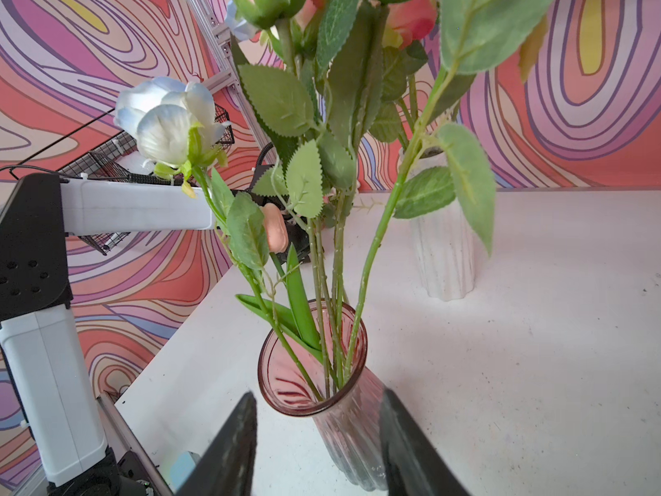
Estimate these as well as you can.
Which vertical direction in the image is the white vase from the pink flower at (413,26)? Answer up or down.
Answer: Down
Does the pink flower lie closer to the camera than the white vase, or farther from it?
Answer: Closer
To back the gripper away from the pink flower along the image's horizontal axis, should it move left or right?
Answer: Left
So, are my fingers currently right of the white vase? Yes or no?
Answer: No
